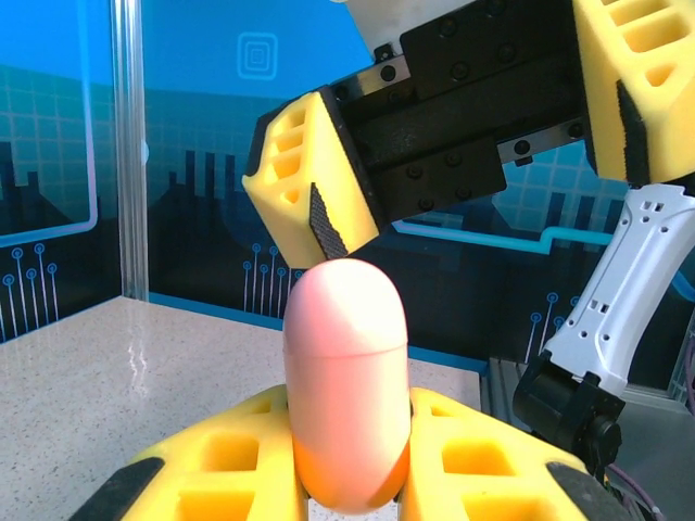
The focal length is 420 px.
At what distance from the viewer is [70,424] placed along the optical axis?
47.6 centimetres

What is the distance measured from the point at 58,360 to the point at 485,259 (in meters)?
0.672

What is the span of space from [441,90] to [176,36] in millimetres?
780

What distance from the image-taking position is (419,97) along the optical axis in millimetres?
156

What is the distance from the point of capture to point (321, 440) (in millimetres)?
64

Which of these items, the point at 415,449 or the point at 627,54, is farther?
the point at 627,54

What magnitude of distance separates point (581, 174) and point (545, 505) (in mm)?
696

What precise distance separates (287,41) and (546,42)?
66.8 cm

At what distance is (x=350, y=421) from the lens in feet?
0.206

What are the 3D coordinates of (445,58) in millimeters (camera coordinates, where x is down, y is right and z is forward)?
(-71, 34, 147)

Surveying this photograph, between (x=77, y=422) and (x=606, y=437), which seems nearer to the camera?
(x=606, y=437)

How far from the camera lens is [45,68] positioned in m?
0.658

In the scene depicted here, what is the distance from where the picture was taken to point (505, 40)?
0.141 m

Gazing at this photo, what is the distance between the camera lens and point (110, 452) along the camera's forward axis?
1.449 feet

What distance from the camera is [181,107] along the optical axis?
2.598 ft

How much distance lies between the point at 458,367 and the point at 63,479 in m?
0.562

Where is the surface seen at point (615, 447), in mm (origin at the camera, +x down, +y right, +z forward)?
(166, 237, 370)

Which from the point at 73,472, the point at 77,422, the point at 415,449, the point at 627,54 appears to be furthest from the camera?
the point at 77,422

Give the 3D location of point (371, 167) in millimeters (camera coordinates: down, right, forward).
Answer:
(-38, 10, 176)

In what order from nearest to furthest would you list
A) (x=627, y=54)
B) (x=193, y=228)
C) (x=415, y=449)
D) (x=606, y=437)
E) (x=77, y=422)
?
(x=415, y=449) → (x=627, y=54) → (x=606, y=437) → (x=77, y=422) → (x=193, y=228)

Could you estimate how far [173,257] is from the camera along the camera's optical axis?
2.873ft

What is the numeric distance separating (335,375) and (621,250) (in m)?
0.414

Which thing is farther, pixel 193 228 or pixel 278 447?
pixel 193 228
